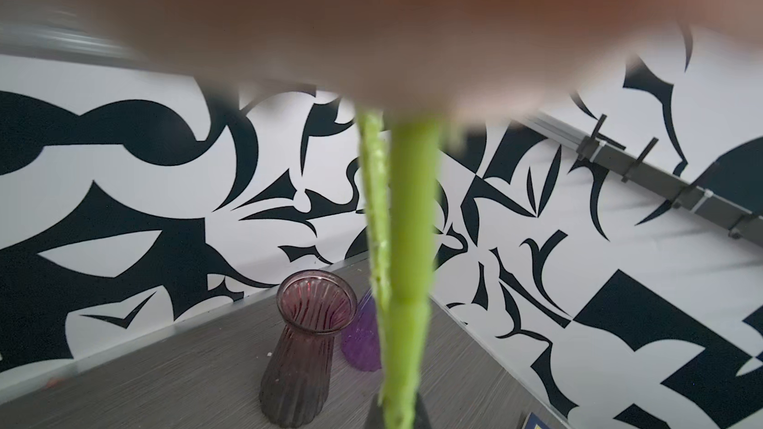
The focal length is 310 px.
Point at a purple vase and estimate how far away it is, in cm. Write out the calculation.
Pixel: (315, 297)
Opposite edges: (275, 423), (326, 271)
Apparent size = √((326 − 275)² + (423 − 271)²) = 160 px
True size ≈ 22.9 cm
Depth = focal length × true size / apparent size = 310 × 22.9 / 160 = 44.4 cm
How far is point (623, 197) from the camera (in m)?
0.537
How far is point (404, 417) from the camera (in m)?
0.074
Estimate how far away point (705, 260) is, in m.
0.485
